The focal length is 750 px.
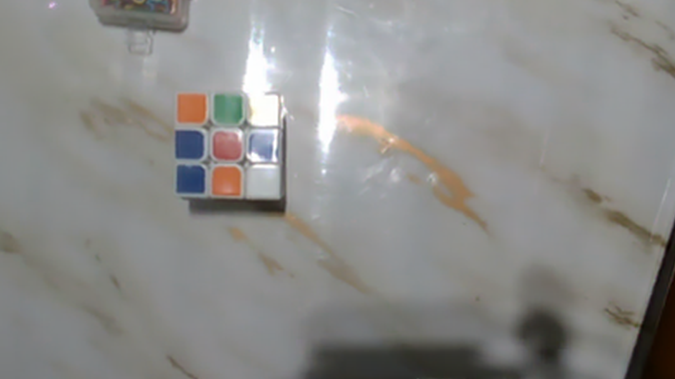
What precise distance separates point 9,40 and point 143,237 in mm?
137

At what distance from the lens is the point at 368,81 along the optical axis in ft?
1.438

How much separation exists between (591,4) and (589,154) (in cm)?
8.6

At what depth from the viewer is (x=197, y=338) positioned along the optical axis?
43.3 cm

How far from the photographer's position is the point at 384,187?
43.7 cm

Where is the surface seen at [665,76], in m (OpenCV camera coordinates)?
(0.189, -0.064, 0.443)

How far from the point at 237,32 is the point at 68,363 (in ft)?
0.712

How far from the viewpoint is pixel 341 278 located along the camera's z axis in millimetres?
435

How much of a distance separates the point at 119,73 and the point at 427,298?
22.2 centimetres

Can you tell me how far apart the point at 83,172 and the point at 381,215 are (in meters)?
0.175

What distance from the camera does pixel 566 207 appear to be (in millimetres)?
439

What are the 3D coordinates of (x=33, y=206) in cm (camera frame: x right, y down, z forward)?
(-17.7, 1.0, 43.2)

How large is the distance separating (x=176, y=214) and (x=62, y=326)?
0.094 meters

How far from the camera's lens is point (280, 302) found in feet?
1.425

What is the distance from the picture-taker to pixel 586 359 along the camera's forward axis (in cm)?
43.8

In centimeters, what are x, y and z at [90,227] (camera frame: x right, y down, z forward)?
(-14.4, 2.2, 43.3)

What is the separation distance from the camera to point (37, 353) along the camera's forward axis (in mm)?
431

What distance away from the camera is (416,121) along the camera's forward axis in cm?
43.9
